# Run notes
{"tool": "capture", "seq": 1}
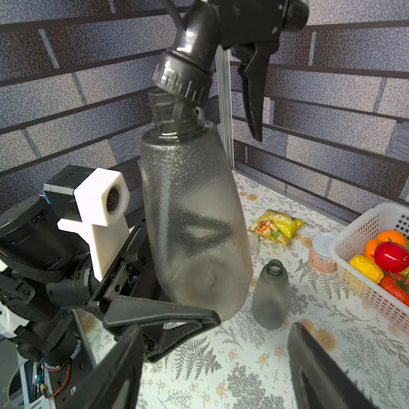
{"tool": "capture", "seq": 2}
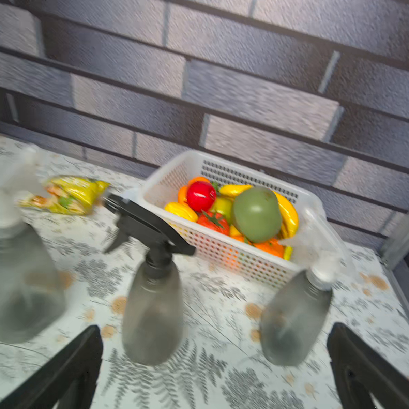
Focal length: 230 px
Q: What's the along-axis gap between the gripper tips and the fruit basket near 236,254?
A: Depth-wise, along the approach, the fruit basket near 236,254 lies in front of the fingers by 0.256 m.
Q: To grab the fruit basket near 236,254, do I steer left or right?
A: From the hand's current position, the fruit basket near 236,254 is to the right.
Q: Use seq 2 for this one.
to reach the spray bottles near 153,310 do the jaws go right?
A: no
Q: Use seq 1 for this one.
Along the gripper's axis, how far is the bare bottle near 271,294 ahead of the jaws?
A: The gripper's remaining advance to be level with the bare bottle near 271,294 is 0.259 m.
